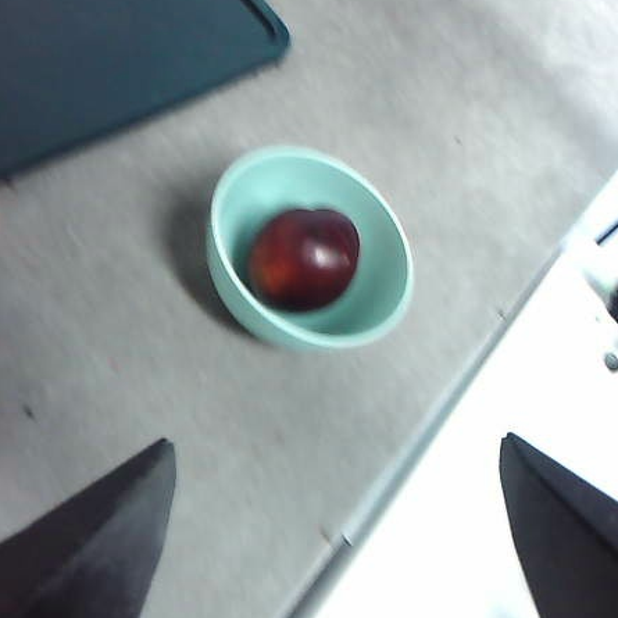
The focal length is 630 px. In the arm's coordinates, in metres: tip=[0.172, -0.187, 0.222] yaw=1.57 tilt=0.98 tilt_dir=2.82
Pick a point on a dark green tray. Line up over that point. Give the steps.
Dark green tray: at (53, 52)
Spot straight below the gripper: (146, 588)
Error right in the picture ≈ -0.101 m
Error up in the picture ≈ 0.278 m
Picture right, in the arm's axes = (cos(yaw), sin(yaw)) = (cos(1.57), sin(1.57)) = (0.001, 1.000)
Picture up, in the arm's axes = (-sin(yaw), cos(yaw)) = (-1.000, 0.001)
Move = error right × picture right + error up × picture up = -0.101 × (0.001, 1.000) + 0.278 × (-1.000, 0.001) = (-0.278, -0.101) m
Goal = tip + move = (0.172, -0.187) + (-0.278, -0.101) = (-0.106, -0.288) m
Distance to move = √((-0.278)² + (-0.101)²) = 0.296 m
Lined up to begin with (within 0.02 m)? 0.296 ≥ 0.02, so no
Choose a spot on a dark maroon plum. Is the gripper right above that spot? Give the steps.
Dark maroon plum: at (303, 259)
Spot straight below the gripper: (146, 588)
Error right in the picture ≈ 0.047 m
Error up in the picture ≈ 0.156 m
Picture right, in the arm's axes = (cos(yaw), sin(yaw)) = (cos(1.57), sin(1.57)) = (0.001, 1.000)
Picture up, in the arm's axes = (-sin(yaw), cos(yaw)) = (-1.000, 0.001)
Move = error right × picture right + error up × picture up = 0.047 × (0.001, 1.000) + 0.156 × (-1.000, 0.001) = (-0.156, 0.047) m
Goal = tip + move = (0.172, -0.187) + (-0.156, 0.047) = (0.016, -0.140) m
Distance to move = √((-0.156)² + 0.047²) = 0.163 m
Lined up (within 0.02 m)? 0.163 ≥ 0.02, so no
